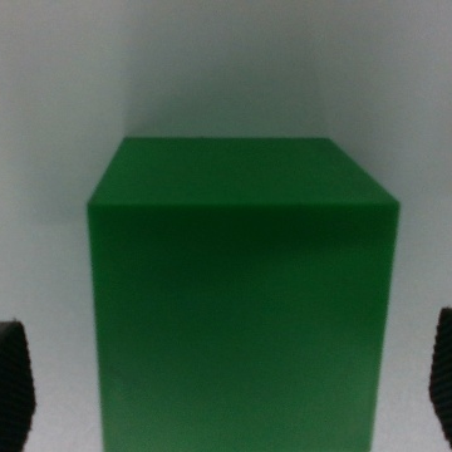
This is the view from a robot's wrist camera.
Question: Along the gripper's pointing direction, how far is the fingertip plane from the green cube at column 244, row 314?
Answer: 9 mm

